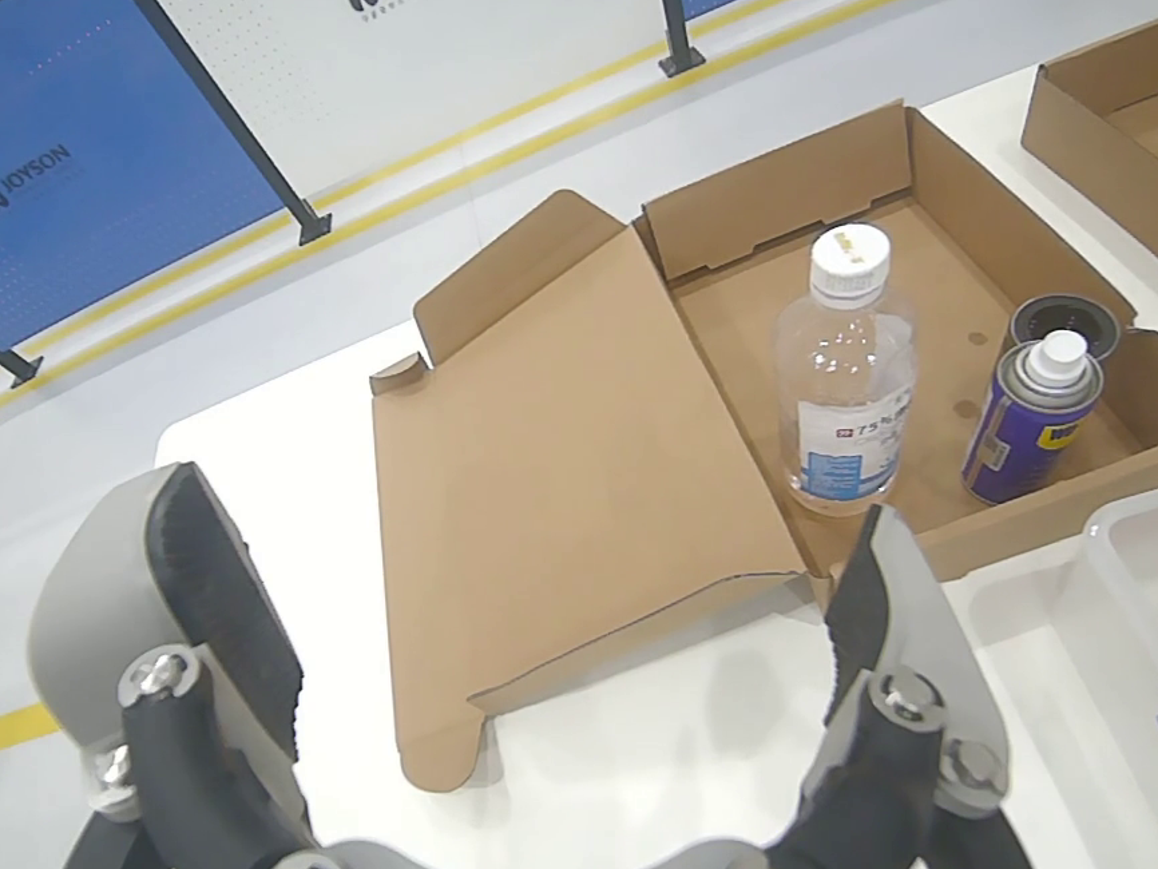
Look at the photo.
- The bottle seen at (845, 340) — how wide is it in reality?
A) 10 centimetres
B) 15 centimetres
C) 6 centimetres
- C)
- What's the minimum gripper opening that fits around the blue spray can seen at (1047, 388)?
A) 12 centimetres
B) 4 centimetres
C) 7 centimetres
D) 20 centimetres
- B)
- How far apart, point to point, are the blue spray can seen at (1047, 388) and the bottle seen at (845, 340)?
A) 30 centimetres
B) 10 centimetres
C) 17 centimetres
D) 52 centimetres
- B)
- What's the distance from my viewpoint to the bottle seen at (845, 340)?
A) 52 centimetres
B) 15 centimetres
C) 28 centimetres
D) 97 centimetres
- C)
